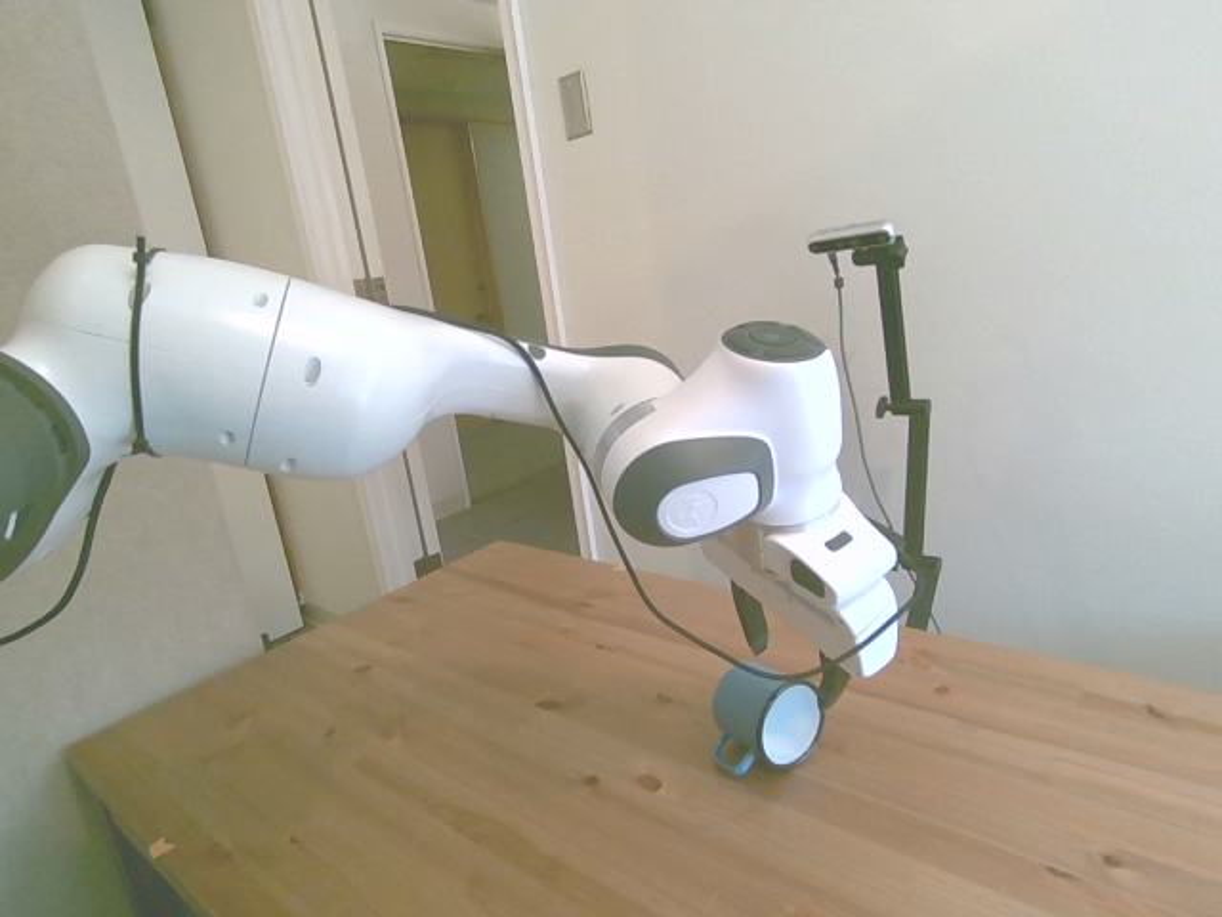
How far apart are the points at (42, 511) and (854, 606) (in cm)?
47.0
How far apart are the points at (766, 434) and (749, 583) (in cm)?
20.1
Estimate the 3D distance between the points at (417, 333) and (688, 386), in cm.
17.7
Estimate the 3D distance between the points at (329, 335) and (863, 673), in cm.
43.2
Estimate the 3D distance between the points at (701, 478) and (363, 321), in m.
0.22
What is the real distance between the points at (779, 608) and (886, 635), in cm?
9.7
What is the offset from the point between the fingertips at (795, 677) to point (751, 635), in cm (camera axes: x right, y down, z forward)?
-3.8, -3.5, 1.3
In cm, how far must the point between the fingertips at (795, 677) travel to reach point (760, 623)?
5.7
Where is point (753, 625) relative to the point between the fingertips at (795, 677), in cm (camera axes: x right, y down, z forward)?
-3.8, -4.7, 0.2
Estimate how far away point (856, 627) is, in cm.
53.1
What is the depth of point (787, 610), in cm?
61.4
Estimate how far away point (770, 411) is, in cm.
48.6
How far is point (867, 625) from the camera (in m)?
0.53
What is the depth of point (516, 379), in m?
0.54
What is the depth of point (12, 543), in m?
0.31
